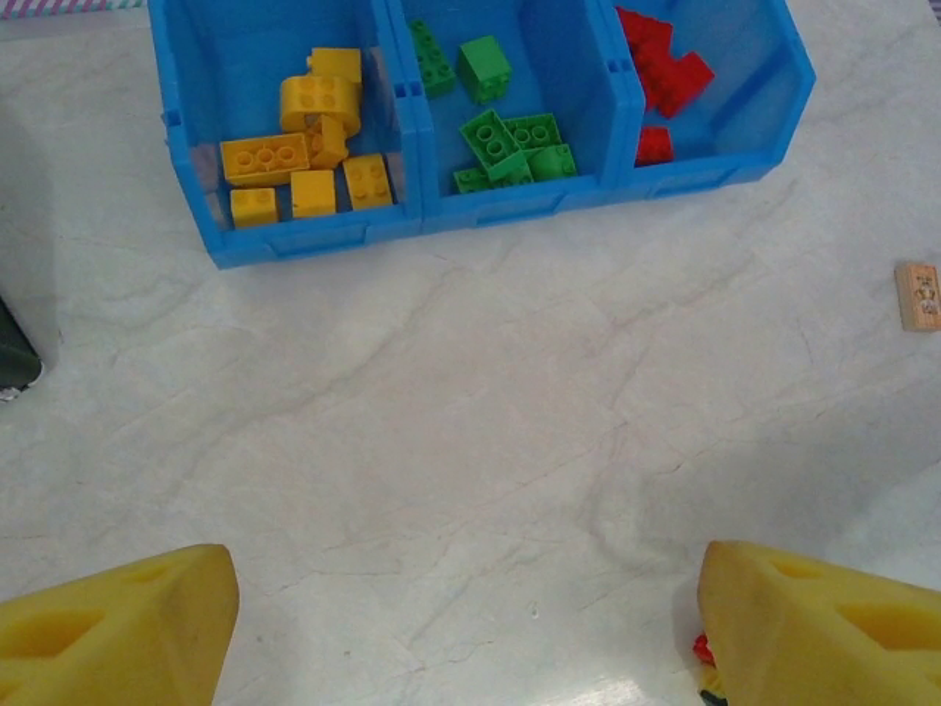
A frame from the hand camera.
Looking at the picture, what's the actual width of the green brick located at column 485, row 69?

Roughly 40 millimeters.

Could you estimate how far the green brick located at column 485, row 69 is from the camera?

480 millimeters.

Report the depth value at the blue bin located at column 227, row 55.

485 millimeters or so.

